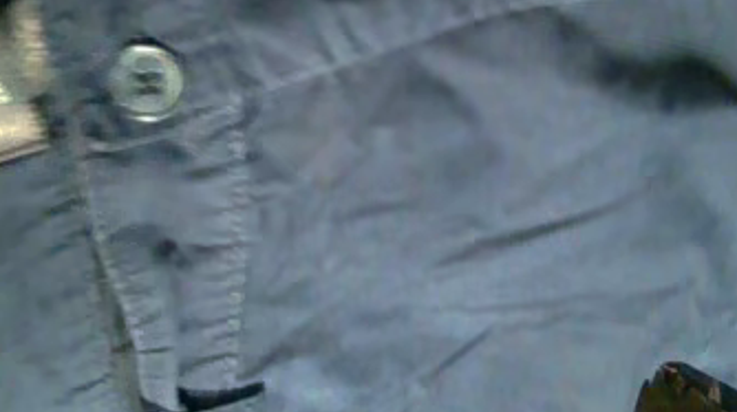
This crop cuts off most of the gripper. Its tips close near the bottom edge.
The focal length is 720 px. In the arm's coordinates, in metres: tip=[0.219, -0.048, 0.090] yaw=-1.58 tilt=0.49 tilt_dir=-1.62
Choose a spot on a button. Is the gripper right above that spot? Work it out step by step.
Button: pixel (148, 80)
Going straight down, the gripper lands at: (101, 114)
Gap right in the picture ≈ 0.013 m
Gap up in the picture ≈ 0.006 m
Picture right, in the arm's axes = (cos(yaw), sin(yaw)) = (cos(-1.58), sin(-1.58)) = (-0.009, -1.000)
Picture up, in the arm's axes = (-sin(yaw), cos(yaw)) = (1.000, -0.009)
Move = gap right × picture right + gap up × picture up = 0.013 × (-0.009, -1.000) + 0.006 × (1.000, -0.009) = (0.006, -0.013) m
New position = tip + move = (0.219, -0.048) + (0.006, -0.013) = (0.225, -0.061) m
Length of the move = √(0.006² + (-0.013)²) = 0.014 m
Lined up (within 0.02 m)? 0.014 < 0.02, so yes
